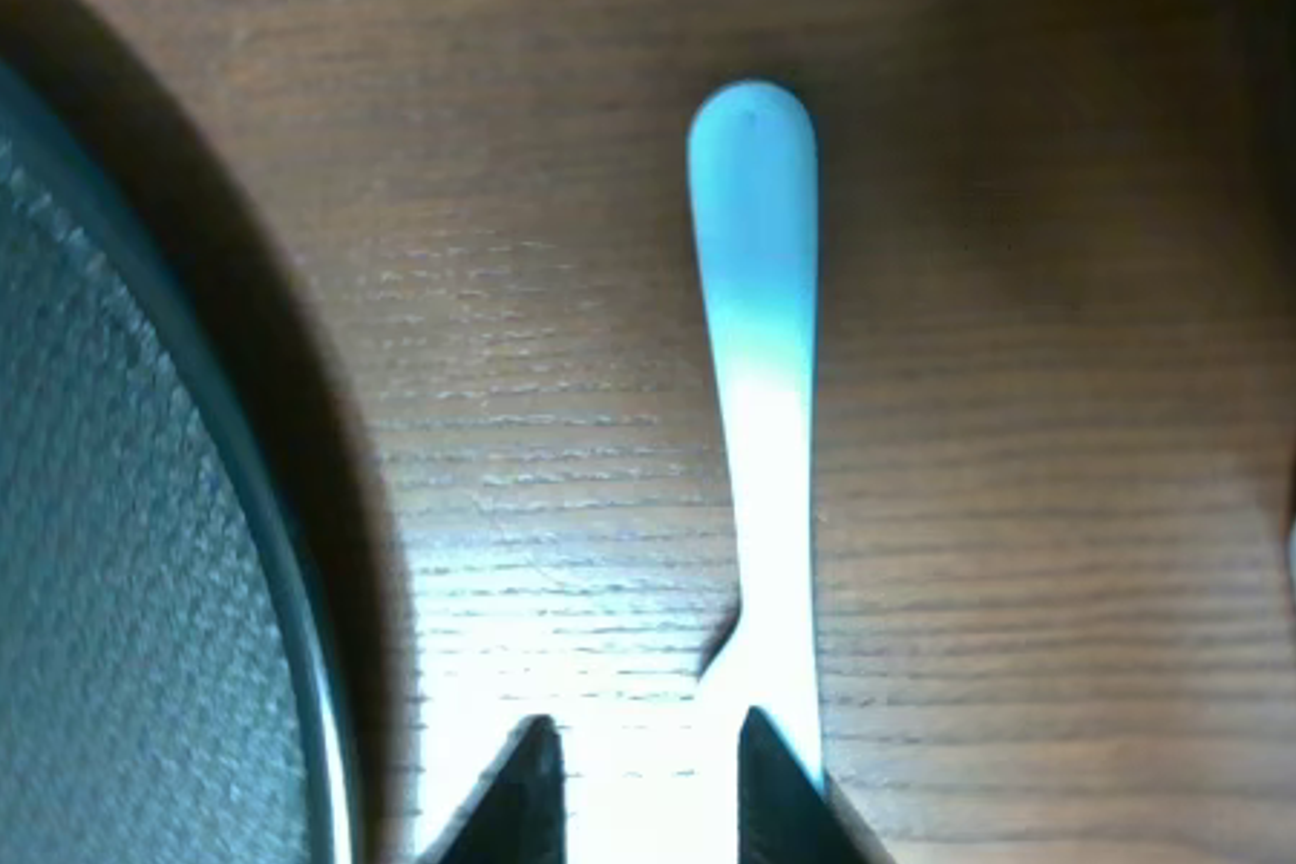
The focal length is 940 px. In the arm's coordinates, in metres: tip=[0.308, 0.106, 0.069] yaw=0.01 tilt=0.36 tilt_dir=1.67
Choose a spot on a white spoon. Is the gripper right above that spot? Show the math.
White spoon: at (750, 306)
Where the gripper would land: (664, 602)
Offset right in the picture: about 0.015 m
Offset up in the picture: about 0.055 m
Picture right, in the arm's axes = (cos(yaw), sin(yaw)) = (cos(0.01), sin(0.01)) = (1.000, 0.010)
Picture up, in the arm's axes = (-sin(yaw), cos(yaw)) = (-0.010, 1.000)
Move = offset right * picture right + offset up * picture up = 0.015 * (1.000, 0.010) + 0.055 * (-0.010, 1.000) = (0.014, 0.055) m
Goal = tip + move = (0.308, 0.106) + (0.014, 0.055) = (0.322, 0.161) m
Length of the move = sqrt(0.014^2 + 0.055^2) = 0.057 m
Lined up (within 0.02 m)? 0.057 >= 0.02, so no
